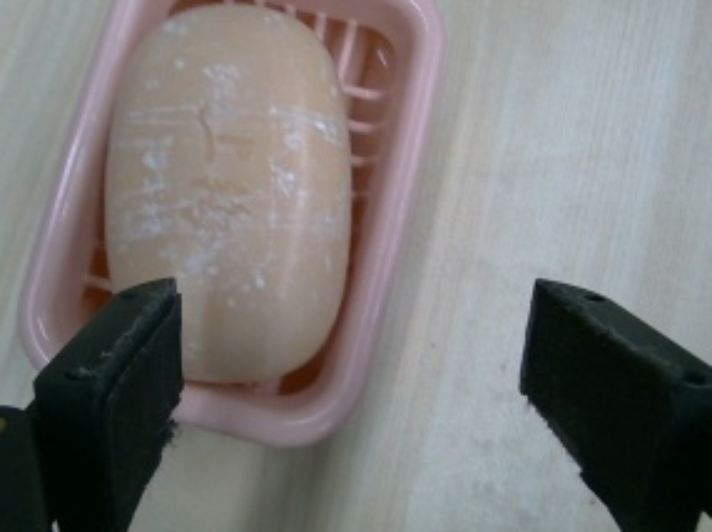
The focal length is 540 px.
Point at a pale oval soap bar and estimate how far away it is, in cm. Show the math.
Pixel: (227, 175)
Opposite edges: (105, 193), (349, 193)
Apparent span = 349 - 105 = 244 px
Real span ≈ 5.6 cm
Depth = focal length × real span / apparent span = 540 × 5.6 / 244 = 12.4 cm
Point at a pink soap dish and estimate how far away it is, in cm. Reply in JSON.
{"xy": [374, 21], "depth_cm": 14.4}
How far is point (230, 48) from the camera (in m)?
0.122
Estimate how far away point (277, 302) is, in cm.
11.7
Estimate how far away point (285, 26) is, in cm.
12.7
